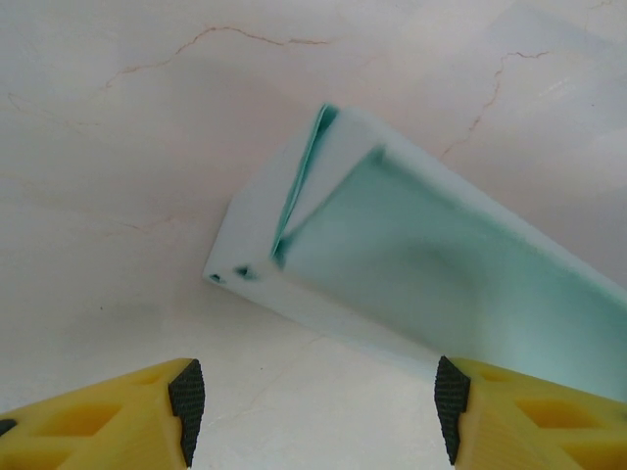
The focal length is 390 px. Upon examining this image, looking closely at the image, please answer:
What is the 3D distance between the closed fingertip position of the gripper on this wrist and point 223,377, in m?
0.086

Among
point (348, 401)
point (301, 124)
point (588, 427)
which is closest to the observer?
point (588, 427)

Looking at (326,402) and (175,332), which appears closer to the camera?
(175,332)

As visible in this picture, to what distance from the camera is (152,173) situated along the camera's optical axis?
6.67 inches

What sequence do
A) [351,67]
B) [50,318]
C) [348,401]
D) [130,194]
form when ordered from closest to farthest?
[50,318]
[130,194]
[348,401]
[351,67]

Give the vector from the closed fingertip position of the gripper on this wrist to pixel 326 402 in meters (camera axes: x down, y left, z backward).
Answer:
(0.045, -0.004, -0.089)

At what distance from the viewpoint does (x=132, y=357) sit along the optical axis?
0.497 ft

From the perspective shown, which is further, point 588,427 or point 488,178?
point 488,178

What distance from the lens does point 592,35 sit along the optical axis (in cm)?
38.2

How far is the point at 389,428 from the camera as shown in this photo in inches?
7.63

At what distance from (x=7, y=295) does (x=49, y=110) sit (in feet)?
0.248

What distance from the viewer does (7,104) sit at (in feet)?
0.495

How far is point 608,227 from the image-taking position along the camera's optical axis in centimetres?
32.2

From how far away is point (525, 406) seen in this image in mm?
70

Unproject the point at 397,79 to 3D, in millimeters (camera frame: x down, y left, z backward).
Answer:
(-100, -54, -248)

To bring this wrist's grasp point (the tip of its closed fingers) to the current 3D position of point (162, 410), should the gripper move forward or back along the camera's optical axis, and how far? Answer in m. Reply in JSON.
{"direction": "back", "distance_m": 0.022}

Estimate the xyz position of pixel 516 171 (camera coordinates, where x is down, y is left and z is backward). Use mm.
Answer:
(-46, -150, -283)

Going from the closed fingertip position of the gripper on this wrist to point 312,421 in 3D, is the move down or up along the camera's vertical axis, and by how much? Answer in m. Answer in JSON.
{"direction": "down", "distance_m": 0.052}

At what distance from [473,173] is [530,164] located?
6.6cm

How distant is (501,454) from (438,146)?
0.217 metres

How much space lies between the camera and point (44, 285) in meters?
0.144

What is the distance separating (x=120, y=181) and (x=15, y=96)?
1.99 inches

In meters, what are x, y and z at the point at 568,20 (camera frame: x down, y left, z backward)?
(-0.207, -0.245, -0.367)

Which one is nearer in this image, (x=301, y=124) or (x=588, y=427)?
(x=588, y=427)

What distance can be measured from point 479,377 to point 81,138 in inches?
6.66

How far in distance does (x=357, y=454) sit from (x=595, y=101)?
14.84 inches

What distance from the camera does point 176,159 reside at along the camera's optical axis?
0.576ft
